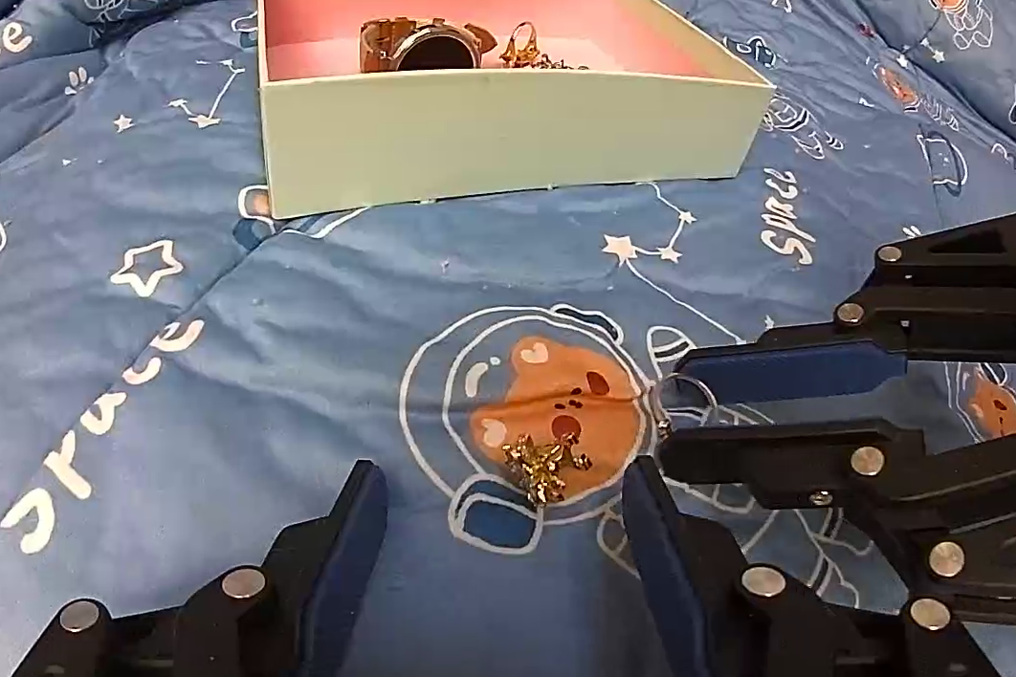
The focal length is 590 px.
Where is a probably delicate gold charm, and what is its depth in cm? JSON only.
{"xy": [533, 467], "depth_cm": 13.2}
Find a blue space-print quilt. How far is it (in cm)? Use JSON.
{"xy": [43, 359], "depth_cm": 11.7}
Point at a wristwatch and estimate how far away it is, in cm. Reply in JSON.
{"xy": [400, 43], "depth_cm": 20.9}
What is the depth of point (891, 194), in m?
0.28
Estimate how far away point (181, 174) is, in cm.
17.9
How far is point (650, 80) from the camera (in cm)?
19.0
